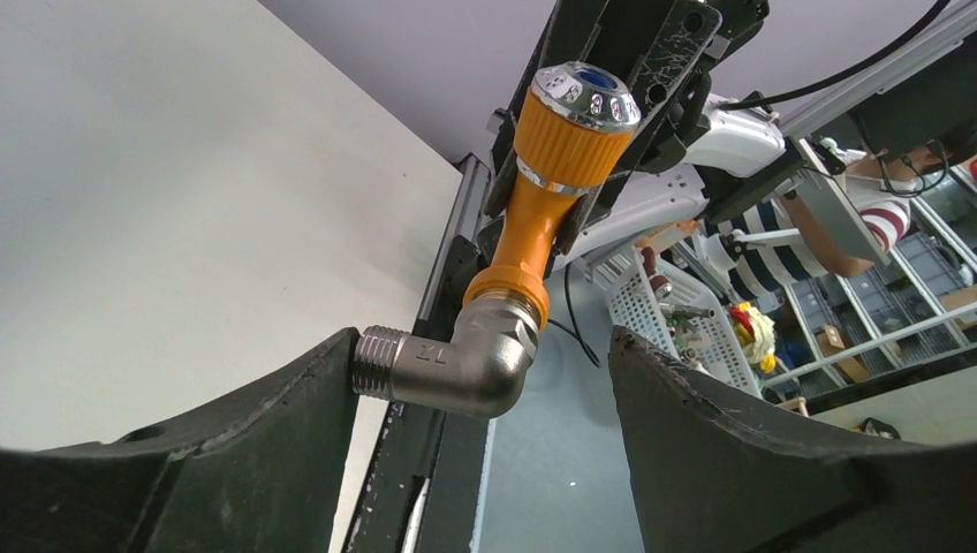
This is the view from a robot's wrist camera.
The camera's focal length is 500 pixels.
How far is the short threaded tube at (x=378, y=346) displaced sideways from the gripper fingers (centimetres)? 2.9 cm left.
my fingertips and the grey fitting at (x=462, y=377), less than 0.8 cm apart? No.
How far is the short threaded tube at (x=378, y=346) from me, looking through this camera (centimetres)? 13.4 cm.
